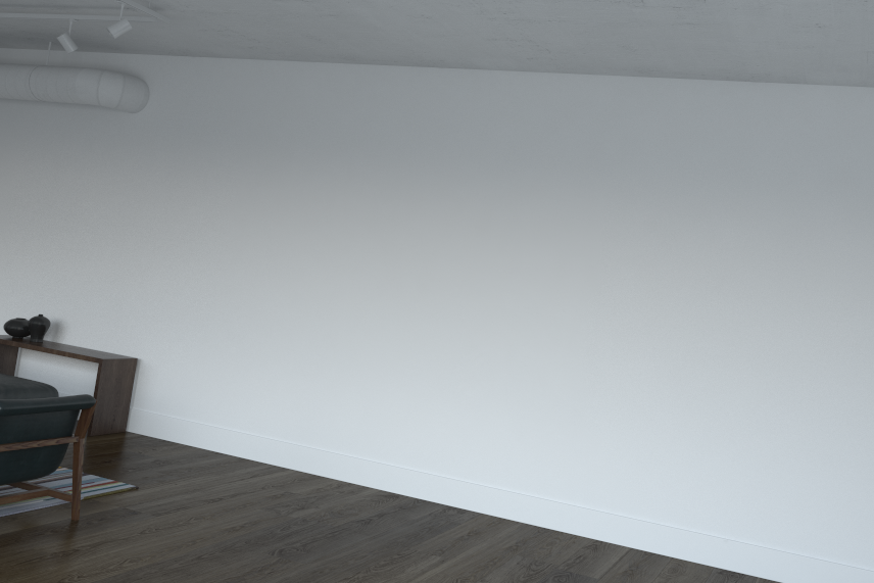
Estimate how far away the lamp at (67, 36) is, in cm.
669.2
